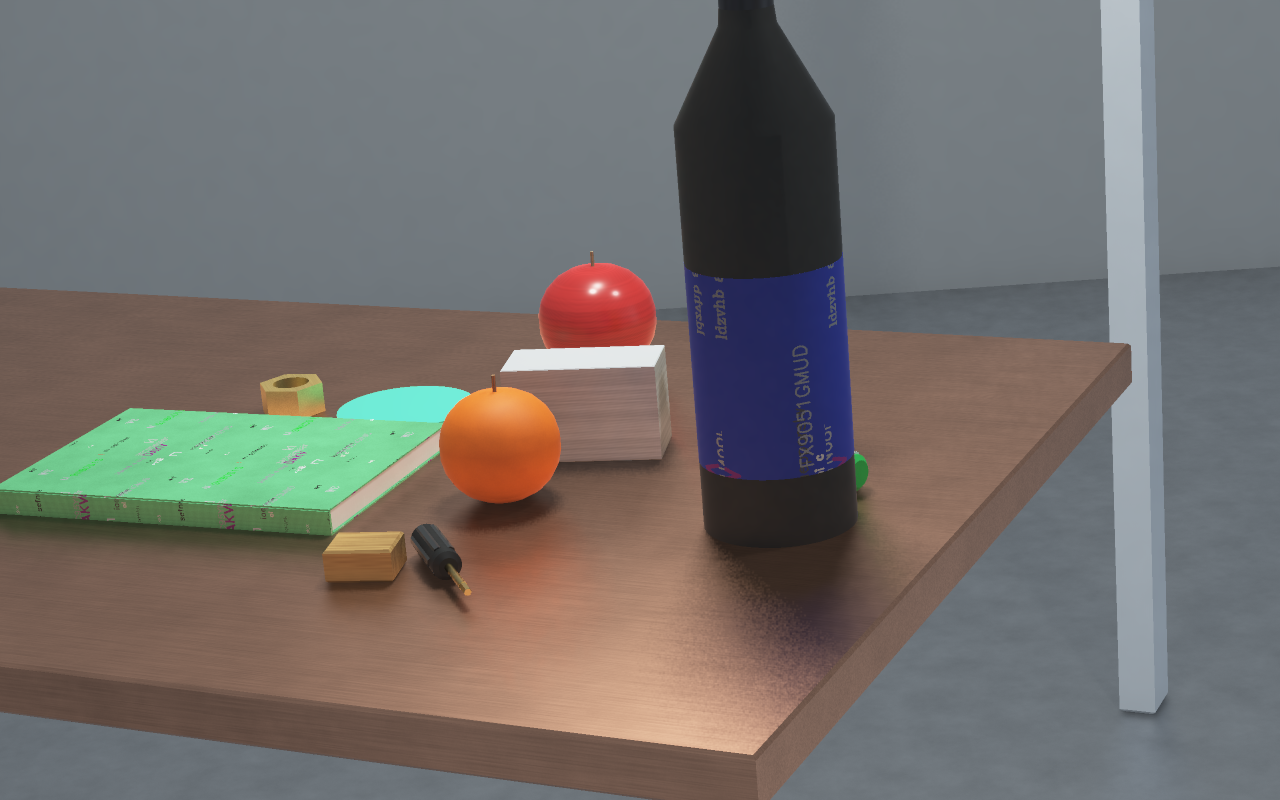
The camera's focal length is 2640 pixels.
A straight line from the spot at (x=621, y=681) to the screwdriver at (x=438, y=554) would be 0.18 m long.
As the crow flies, the nut at (x=293, y=395) to the spot at (x=543, y=371) is 0.22 m.
The bottle at (x=765, y=289) and the coaster at (x=404, y=404) are 0.42 m apart.
Relative to the camera, the screwdriver at (x=438, y=554) sits at a depth of 1.45 m.
